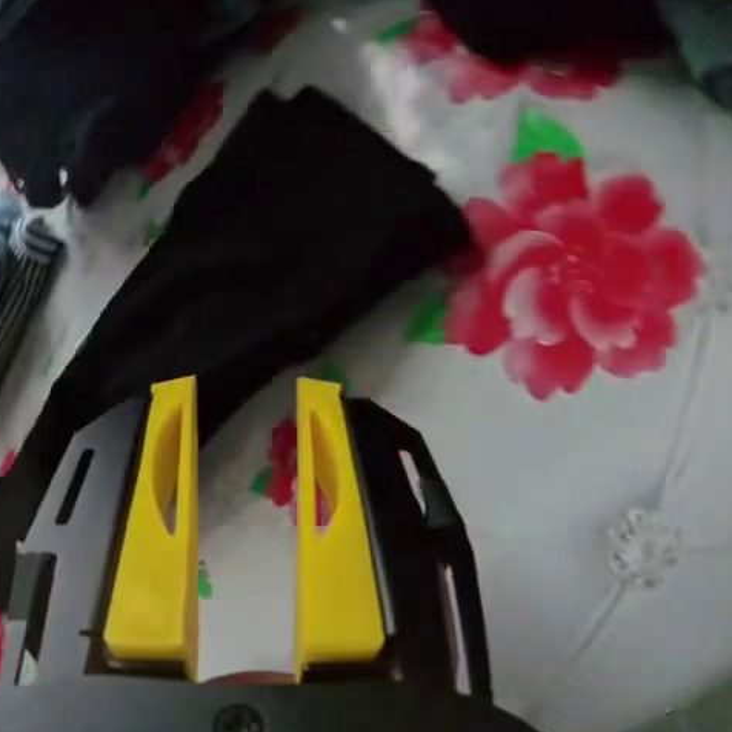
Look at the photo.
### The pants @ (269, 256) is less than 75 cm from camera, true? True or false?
true

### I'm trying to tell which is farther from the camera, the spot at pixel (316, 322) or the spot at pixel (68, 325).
spot at pixel (68, 325)

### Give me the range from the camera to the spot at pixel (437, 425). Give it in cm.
25.1

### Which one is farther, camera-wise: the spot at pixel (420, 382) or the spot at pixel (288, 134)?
spot at pixel (288, 134)

